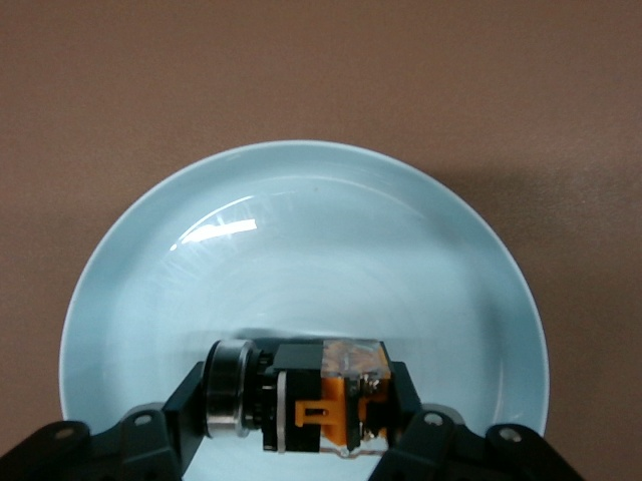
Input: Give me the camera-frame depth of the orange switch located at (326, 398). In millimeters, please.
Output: 129 millimeters
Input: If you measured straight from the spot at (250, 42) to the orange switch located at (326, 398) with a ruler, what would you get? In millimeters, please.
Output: 140 millimeters
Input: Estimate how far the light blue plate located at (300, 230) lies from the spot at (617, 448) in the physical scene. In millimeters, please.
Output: 163 millimeters
